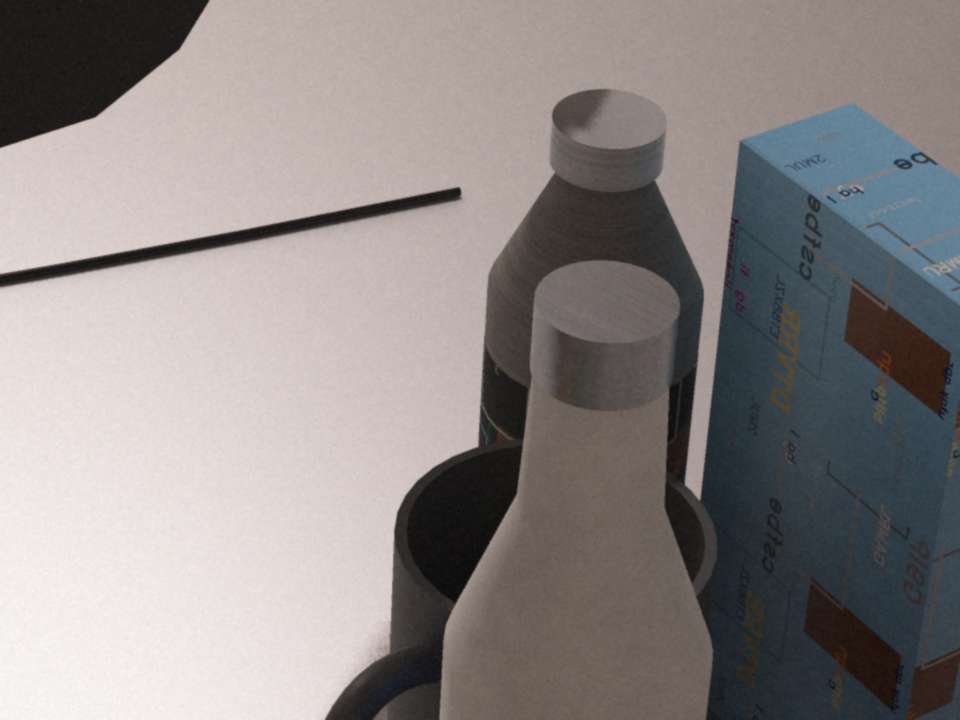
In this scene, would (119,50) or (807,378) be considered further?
(807,378)

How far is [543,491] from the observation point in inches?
25.78

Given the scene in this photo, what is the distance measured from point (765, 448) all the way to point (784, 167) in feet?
0.273

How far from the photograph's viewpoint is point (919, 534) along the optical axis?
2.535 feet

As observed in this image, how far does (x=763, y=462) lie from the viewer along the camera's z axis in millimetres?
823

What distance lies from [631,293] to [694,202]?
1.521 feet

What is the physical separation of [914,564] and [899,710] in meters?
0.047

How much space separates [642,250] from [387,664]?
0.447 ft

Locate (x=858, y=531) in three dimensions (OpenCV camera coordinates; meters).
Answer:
(0.097, 0.044, 0.795)

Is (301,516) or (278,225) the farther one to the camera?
(278,225)

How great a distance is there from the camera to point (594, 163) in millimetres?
800

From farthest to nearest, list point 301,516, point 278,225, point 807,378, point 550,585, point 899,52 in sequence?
1. point 899,52
2. point 278,225
3. point 301,516
4. point 807,378
5. point 550,585

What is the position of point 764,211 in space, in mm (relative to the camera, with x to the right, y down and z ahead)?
(72, -38, 788)

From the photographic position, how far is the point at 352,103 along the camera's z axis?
1.146m

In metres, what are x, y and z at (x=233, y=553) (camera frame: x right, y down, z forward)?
(-0.074, 0.058, 0.932)

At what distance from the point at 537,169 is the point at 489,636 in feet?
1.509

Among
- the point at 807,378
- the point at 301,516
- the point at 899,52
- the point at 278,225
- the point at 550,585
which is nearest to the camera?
the point at 550,585

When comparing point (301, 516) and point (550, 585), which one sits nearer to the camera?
point (550, 585)

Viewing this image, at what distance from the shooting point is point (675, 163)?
1123 mm

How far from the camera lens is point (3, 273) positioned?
3.415 feet

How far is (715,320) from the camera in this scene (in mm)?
1043

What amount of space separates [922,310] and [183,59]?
485mm

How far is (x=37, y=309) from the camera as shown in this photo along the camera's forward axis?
1.030 m
